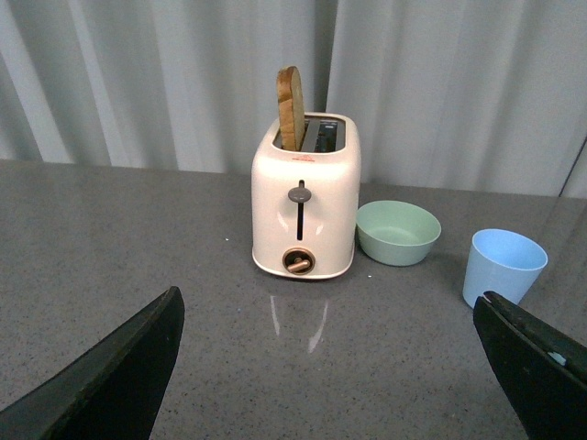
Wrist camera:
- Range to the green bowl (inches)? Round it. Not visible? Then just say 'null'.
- 23 inches
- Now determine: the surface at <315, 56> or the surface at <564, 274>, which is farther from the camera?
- the surface at <315, 56>
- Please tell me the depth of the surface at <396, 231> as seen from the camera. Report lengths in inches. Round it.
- 23 inches
